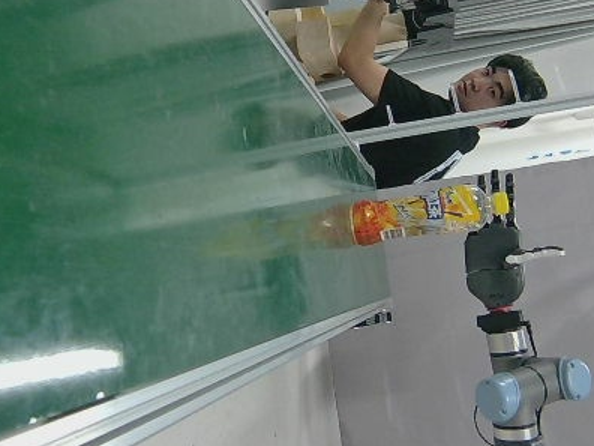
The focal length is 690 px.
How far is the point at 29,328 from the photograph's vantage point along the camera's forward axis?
0.215 m

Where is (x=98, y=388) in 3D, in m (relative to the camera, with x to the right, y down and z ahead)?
(-0.071, 0.059, 0.252)

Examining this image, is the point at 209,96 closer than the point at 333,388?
Yes

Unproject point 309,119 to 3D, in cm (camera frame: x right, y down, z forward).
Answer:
(1.6, -12.7, 84.1)

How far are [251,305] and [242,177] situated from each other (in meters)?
0.090

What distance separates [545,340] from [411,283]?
33.8 cm

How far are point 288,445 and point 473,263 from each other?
502mm

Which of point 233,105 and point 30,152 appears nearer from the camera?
point 30,152

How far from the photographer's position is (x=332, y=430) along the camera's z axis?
1.671m

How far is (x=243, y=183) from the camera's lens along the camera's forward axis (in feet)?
1.594

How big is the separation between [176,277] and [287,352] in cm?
21.3

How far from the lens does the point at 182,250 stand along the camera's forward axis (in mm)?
350

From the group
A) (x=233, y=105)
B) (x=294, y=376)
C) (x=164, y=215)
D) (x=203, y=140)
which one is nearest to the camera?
(x=164, y=215)

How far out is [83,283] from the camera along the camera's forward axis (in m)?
0.251

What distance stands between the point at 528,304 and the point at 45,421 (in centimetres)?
157.7

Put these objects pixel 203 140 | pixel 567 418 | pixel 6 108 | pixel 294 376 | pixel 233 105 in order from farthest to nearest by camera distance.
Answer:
1. pixel 567 418
2. pixel 294 376
3. pixel 233 105
4. pixel 203 140
5. pixel 6 108

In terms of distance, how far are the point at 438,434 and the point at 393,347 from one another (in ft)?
0.746

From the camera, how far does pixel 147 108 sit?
331 mm

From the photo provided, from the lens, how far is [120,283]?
0.914ft

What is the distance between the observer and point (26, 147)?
0.739ft

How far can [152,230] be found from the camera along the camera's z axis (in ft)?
1.041

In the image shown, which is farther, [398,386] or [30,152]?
[398,386]

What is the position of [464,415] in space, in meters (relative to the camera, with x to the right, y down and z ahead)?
(0.400, 0.458, 1.680)
